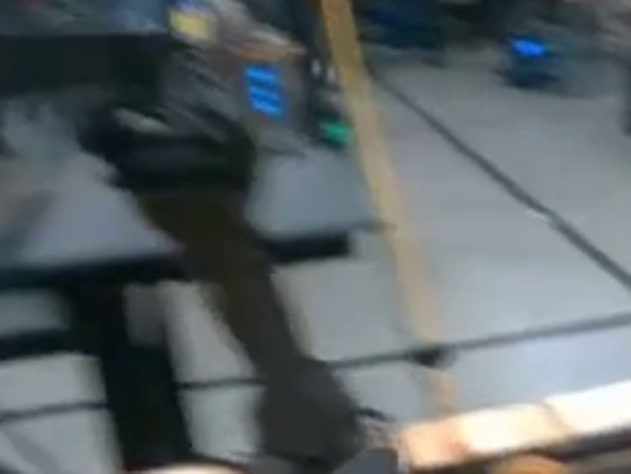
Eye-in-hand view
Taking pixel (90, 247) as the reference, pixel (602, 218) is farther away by 2.98 meters.
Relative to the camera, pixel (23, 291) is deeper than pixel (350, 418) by 0.59 meters.
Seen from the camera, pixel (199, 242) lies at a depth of 0.59 meters.
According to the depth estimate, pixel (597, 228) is 4.07 meters from the camera.
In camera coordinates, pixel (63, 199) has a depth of 1.45 meters.
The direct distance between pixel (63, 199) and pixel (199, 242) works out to 0.92 meters.
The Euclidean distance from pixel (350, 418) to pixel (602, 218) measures 3.74 meters.
